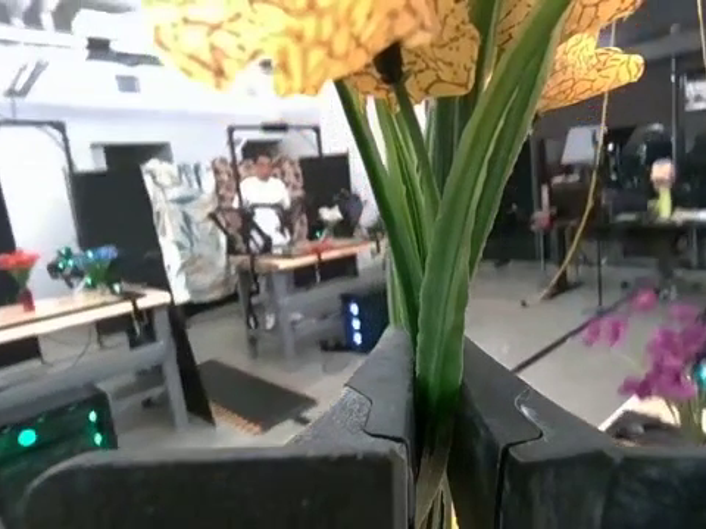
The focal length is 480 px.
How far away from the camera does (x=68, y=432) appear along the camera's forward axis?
2420 mm

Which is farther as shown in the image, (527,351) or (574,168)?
(574,168)

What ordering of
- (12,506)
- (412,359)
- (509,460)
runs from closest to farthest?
1. (509,460)
2. (412,359)
3. (12,506)

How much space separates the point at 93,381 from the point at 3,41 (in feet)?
7.733

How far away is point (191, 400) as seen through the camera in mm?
3104

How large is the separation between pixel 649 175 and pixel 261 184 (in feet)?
11.067

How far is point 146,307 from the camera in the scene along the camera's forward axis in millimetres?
2757

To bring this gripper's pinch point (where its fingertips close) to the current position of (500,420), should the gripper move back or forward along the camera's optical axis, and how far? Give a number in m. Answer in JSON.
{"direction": "back", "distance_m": 0.046}

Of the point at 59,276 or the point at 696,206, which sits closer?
the point at 59,276

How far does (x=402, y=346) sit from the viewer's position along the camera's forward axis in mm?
93

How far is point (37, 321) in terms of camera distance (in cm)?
248.8

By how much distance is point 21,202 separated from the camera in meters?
3.139

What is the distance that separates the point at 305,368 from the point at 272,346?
602 millimetres

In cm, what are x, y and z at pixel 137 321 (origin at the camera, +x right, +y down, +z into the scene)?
(-126.5, 33.5, 287.4)

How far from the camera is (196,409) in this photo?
3.111 metres

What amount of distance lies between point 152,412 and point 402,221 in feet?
11.656

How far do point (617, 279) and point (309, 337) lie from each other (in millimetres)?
3019

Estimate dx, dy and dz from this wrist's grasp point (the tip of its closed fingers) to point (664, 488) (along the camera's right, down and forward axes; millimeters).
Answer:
(6, -4, -75)

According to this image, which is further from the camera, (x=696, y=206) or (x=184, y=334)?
(x=696, y=206)

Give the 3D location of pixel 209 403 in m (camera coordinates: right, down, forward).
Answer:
(-0.982, 0.958, 3.325)

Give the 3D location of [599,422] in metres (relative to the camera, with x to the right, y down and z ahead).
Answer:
(1.301, 0.835, 2.417)

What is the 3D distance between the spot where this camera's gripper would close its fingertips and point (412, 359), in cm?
2.3

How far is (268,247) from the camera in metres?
3.849

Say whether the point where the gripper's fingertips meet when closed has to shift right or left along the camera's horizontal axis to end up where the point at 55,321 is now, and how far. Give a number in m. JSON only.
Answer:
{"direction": "left", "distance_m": 1.532}

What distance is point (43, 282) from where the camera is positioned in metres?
2.986

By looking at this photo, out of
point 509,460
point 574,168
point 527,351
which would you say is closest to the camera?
point 509,460

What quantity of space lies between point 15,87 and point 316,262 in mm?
2353
